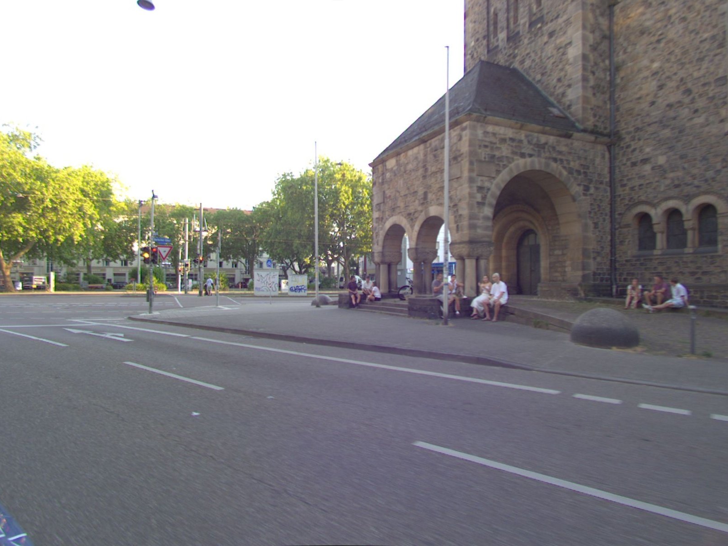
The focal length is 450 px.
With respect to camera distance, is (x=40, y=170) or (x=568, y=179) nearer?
(x=568, y=179)

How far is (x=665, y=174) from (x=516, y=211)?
5674mm

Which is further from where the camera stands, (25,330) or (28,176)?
(28,176)

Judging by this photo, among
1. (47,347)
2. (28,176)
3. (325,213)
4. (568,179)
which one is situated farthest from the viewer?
(325,213)

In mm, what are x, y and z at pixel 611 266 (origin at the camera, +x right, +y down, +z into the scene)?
(9693, -257, 18360)

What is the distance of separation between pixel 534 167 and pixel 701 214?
5671 mm

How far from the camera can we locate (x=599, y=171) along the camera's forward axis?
719 inches

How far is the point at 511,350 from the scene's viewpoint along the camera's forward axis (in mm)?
9124

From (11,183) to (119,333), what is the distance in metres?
50.2

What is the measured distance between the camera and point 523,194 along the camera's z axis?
19.5 meters

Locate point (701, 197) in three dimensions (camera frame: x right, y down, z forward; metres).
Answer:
(11.23, -2.46, 15.77)

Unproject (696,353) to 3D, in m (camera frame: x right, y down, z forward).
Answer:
(6.07, 1.43, 8.63)

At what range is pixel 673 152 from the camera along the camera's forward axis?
54.2 ft

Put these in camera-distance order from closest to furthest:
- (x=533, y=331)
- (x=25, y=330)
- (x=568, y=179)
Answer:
(x=533, y=331) < (x=25, y=330) < (x=568, y=179)

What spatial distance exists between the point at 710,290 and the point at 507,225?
821 cm

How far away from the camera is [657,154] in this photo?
1700 cm

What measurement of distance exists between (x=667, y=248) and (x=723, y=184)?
2.70 m

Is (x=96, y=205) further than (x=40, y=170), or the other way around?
(x=96, y=205)

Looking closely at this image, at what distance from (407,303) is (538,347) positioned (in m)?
8.75

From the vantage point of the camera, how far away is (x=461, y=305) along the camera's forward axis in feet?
49.0

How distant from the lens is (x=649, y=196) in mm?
17226

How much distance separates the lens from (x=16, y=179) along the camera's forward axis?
4985cm

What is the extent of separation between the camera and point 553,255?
1898 centimetres
